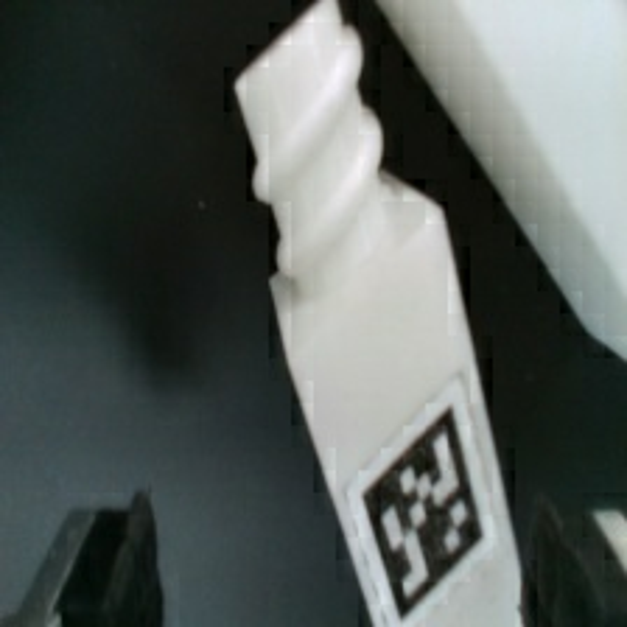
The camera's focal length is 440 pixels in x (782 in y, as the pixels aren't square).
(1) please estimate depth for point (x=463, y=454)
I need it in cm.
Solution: About 8.9 centimeters
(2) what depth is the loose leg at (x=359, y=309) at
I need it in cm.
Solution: About 8.0 centimeters
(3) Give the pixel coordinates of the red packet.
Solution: I can't see the red packet here.
